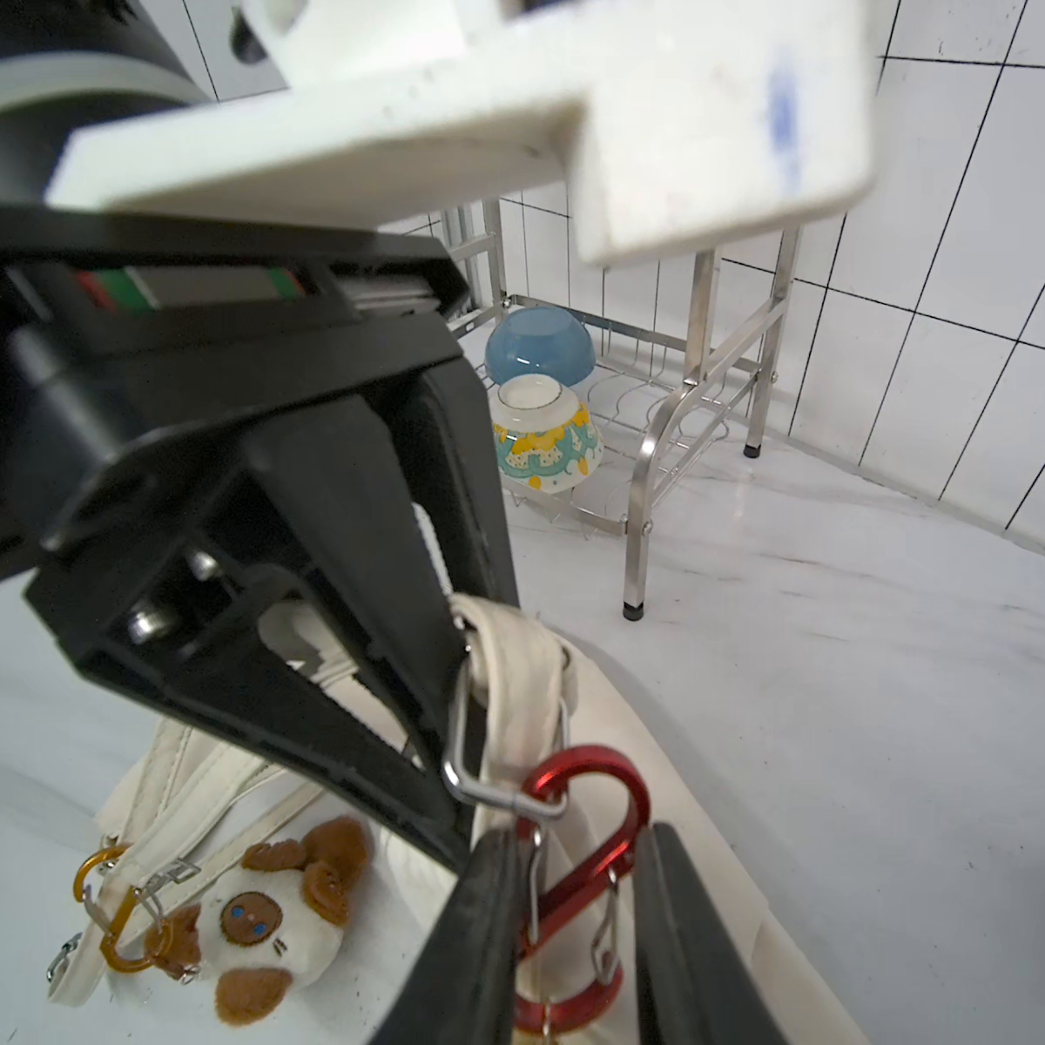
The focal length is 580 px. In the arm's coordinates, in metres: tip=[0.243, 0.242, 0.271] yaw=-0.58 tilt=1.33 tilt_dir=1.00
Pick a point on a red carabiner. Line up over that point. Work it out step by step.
Red carabiner: pixel (586, 759)
Spot straight below the gripper: (579, 856)
Gap right in the picture ≈ 0.001 m
Gap up in the picture ≈ 0.007 m
Picture right, in the arm's axes = (cos(yaw), sin(yaw)) = (cos(-0.58), sin(-0.58)) = (0.836, -0.548)
Picture up, in the arm's axes = (-sin(yaw), cos(yaw)) = (0.548, 0.836)
Move = gap right × picture right + gap up × picture up = 0.001 × (0.836, -0.548) + 0.007 × (0.548, 0.836) = (0.005, 0.005) m
Goal = tip + move = (0.243, 0.242) + (0.005, 0.005) = (0.248, 0.247) m
Distance to move = √(0.005² + 0.005²) = 0.007 m
Lined up to begin with (within 0.02 m)? 0.007 < 0.02, so yes
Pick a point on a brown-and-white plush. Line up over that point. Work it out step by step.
Brown-and-white plush: pixel (279, 913)
Spot straight below the gripper: (579, 856)
Gap right in the picture ≈ -0.148 m
Gap up in the picture ≈ 0.058 m (measured parallel to the ground, though from here the point appears below the landing spot)
Picture right, in the arm's axes = (cos(yaw), sin(yaw)) = (cos(-0.58), sin(-0.58)) = (0.836, -0.548)
Picture up, in the arm's axes = (-sin(yaw), cos(yaw)) = (0.548, 0.836)
Move = gap right × picture right + gap up × picture up = -0.148 × (0.836, -0.548) + 0.058 × (0.548, 0.836) = (-0.092, 0.130) m
Goal = tip + move = (0.243, 0.242) + (-0.092, 0.130) = (0.151, 0.372) m
Distance to move = √((-0.092)² + 0.130²) = 0.159 m
Lined up to begin with (within 0.02 m)? 0.159 ≥ 0.02, so no
